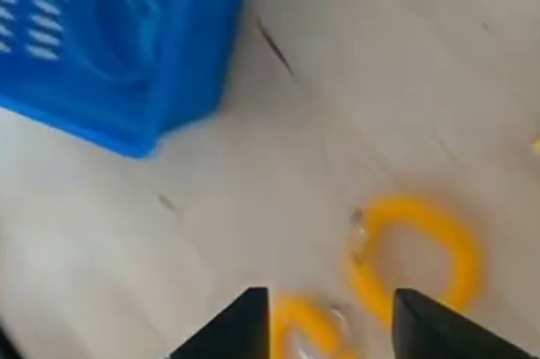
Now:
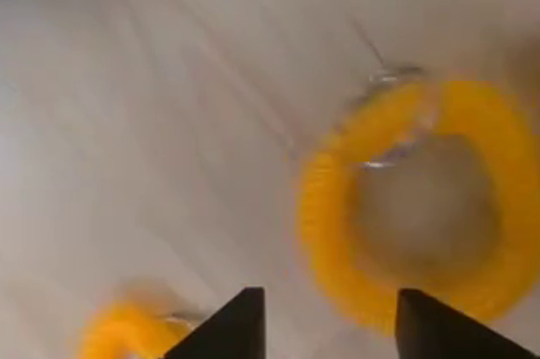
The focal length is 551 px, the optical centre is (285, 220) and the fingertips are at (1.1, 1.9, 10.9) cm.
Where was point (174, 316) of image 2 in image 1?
[333, 307]
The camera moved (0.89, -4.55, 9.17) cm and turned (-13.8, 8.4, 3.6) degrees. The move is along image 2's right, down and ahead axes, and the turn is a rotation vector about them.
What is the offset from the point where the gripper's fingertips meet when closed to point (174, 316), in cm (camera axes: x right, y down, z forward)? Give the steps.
In image 1: (333, 307)
Lens distortion: small
With the camera's turn undone = (333, 307) rotated by (13.8, -8.4, -3.6) degrees = (253, 173)
Parallax in y = 173 - 316 = -143 px
Pixels from centre = 173 - 220 = -47 px
Depth = (focal length * move down - pixels from centre * move ahead) / parallax = (551 * (-4.55) - (-47) * 9.17) / (-143) = (-2507.05 - (-430.99)) / (-143) = -2076.06 / (-143) = 14.5 cm
Right of the camera = (x - centre x) * depth / focal length = (174 - 285) * 14.5 / 551 = -2.9 cm
Down from the camera = (y - centre y) * depth / focal length = (316 - 220) * 14.5 / 551 = 2.5 cm
Offset = (right, down, depth) - fingertips = (-2.9, 2.5, 14.5) - (1.1, 1.9, 10.9) = (-4.0, 0.6, 3.6) cm
Would the fingertips close on that exact spot? no
